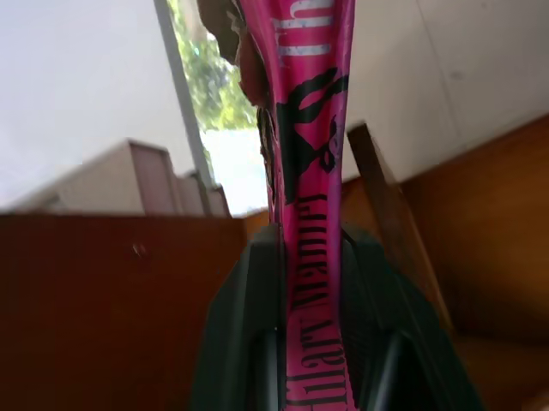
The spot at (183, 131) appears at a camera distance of 72.2 cm.
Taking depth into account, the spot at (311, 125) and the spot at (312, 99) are 0.5 cm apart.
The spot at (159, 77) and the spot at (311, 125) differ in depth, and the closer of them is the spot at (311, 125).
